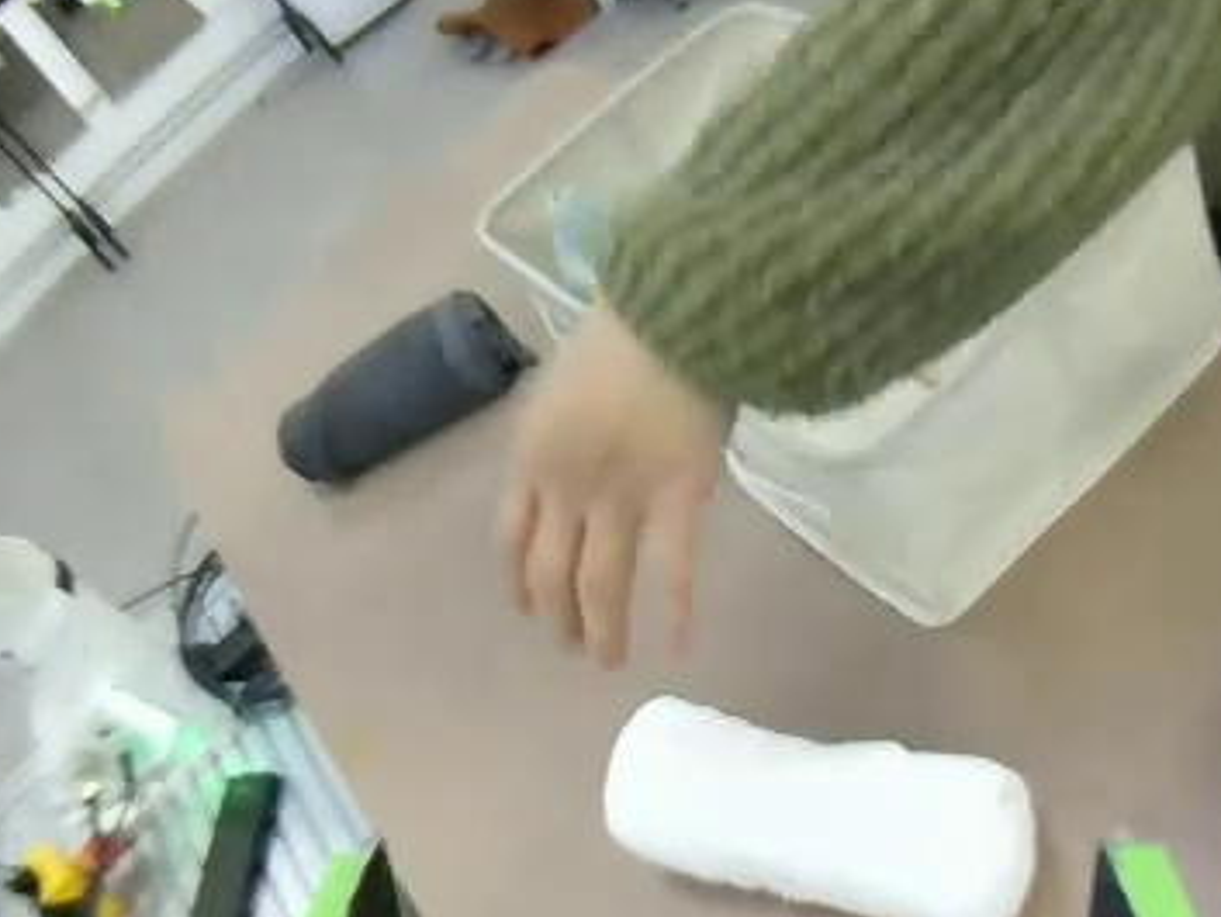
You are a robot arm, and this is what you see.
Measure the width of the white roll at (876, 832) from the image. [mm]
76

